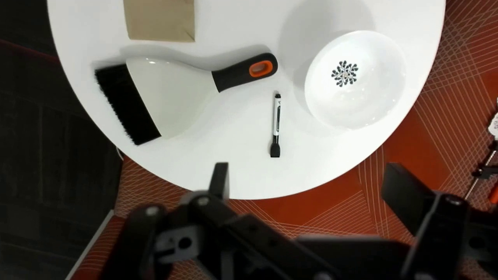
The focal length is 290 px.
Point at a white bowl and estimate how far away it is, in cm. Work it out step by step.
Pixel: (353, 88)
Opposite edges: (352, 129), (357, 31)
Size in pixels = √((357 - 352)² + (129 - 31)²) = 98 px
Physical size ≈ 15.1 cm
Distance from the camera = focal length · physical size / size in pixels = 290 · 15.1 / 98 = 44.7 cm
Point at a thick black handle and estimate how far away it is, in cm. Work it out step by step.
Pixel: (258, 67)
Opposite edges: (214, 82), (276, 61)
Size in pixels = √((276 - 214)² + (82 - 61)²) = 65 px
Physical size ≈ 10.1 cm
Distance from the camera = focal length · physical size / size in pixels = 290 · 10.1 / 65 = 45.1 cm
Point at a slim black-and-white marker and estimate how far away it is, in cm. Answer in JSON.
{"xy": [275, 147], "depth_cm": 52.5}
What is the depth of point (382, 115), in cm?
44.8
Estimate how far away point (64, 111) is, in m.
1.27
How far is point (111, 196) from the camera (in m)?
1.48
